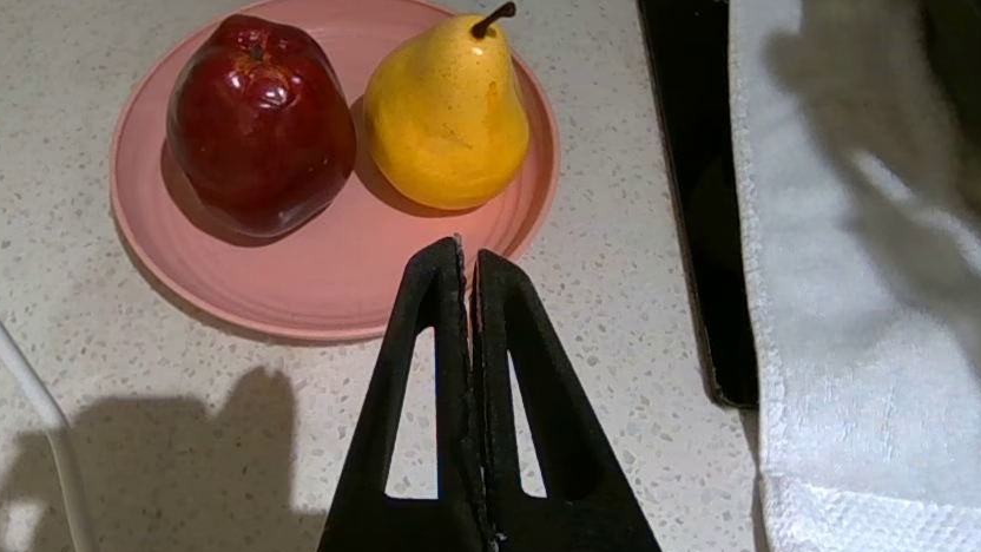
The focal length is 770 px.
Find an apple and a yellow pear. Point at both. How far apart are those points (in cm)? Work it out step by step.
Apple: pixel (258, 113), depth: about 26.8 cm
Yellow pear: pixel (447, 123), depth: about 28.8 cm
Offset across the image: about 6.7 cm
Depth offset = 28.8 - 26.8 = 2.0 cm
Total distance = sqrt(offset across the image^2 + depth offset^2) = sqrt(6.7^2 + 2.0^2) = 7.0 cm
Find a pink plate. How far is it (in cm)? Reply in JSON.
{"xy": [305, 284], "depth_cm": 31.6}
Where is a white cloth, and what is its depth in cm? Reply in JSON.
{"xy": [945, 323], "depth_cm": 30.9}
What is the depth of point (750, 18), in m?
0.40
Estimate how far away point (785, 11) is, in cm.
39.7
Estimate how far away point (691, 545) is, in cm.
27.6
